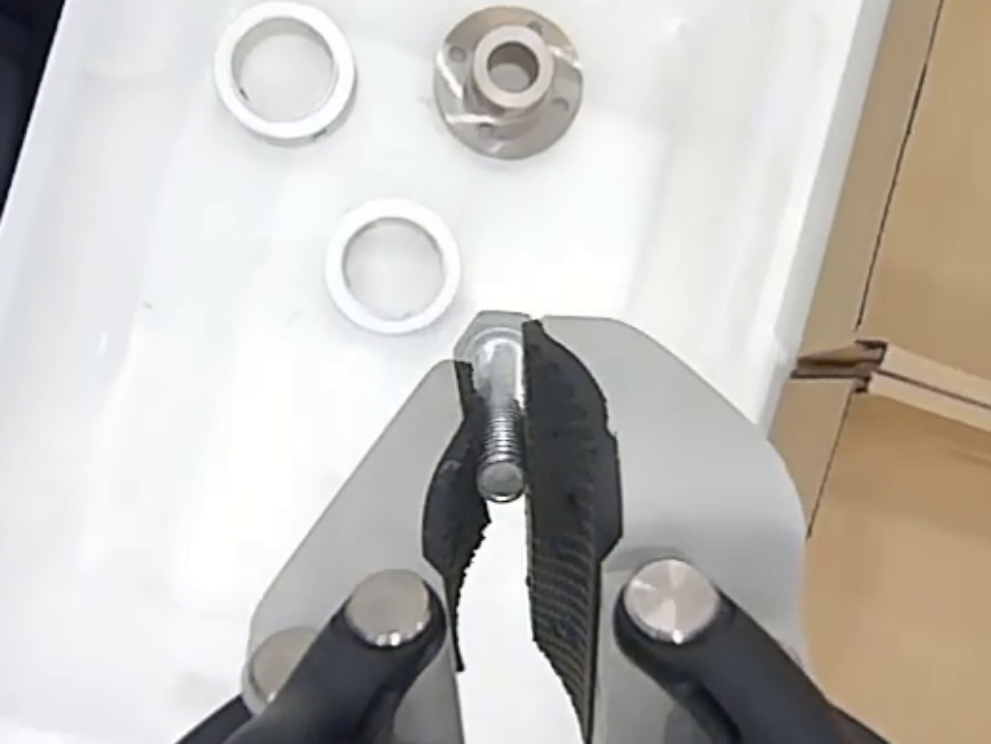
Tell me how wide the flanged hub seen at column 505, row 80 is.
=> I'd estimate 2.2 inches.
